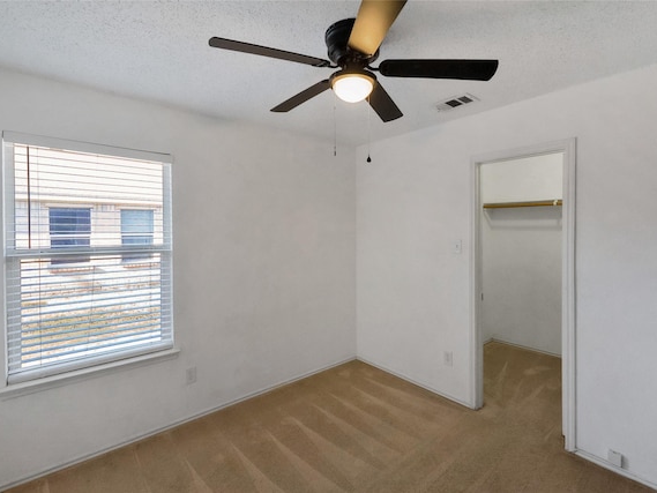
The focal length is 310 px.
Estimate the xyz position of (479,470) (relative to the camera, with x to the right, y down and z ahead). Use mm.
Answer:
(976, 1441, 2001)

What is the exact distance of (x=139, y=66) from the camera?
6.22 feet

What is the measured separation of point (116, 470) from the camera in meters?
2.08

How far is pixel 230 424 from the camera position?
2.56 metres

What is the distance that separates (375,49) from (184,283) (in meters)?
2.19

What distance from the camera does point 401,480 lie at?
193cm

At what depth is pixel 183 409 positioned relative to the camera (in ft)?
8.51

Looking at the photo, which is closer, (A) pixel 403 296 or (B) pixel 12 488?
(B) pixel 12 488

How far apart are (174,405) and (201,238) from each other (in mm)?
1359

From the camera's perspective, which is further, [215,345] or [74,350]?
[215,345]

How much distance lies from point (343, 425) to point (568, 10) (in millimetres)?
2879

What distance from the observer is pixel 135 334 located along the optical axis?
2.41 metres

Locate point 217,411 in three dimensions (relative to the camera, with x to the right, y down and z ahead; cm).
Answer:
(-95, 143, 275)

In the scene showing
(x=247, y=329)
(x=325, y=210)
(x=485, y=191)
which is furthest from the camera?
(x=485, y=191)

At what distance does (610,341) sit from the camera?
199 cm

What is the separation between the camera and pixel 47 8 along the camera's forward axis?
142 centimetres

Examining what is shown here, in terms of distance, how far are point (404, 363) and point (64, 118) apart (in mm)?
3449

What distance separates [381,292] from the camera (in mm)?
3511

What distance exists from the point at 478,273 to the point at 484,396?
1.16 m

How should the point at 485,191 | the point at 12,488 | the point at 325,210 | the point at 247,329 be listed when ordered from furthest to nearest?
the point at 485,191 → the point at 325,210 → the point at 247,329 → the point at 12,488

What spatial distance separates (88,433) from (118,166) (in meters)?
1.86

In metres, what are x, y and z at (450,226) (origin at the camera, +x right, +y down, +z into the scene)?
(1.12, -0.18, 2.83)
